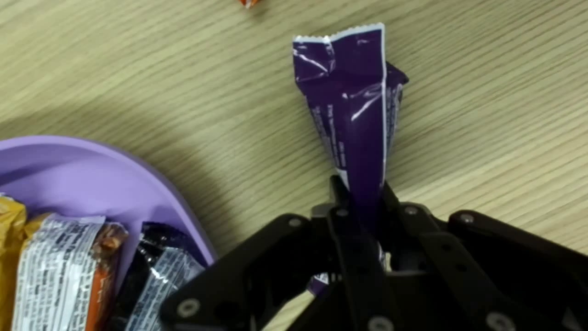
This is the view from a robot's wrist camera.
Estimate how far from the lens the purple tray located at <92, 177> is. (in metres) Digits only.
0.177

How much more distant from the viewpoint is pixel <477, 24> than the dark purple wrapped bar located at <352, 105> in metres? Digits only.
0.046

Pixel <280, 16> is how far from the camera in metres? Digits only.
0.163

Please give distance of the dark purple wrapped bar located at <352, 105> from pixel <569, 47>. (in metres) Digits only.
0.137

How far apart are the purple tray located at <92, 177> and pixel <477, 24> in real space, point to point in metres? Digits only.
0.213

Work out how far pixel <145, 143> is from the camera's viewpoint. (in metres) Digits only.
0.176

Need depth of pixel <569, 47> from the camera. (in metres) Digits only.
0.174

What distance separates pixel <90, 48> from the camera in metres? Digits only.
0.161

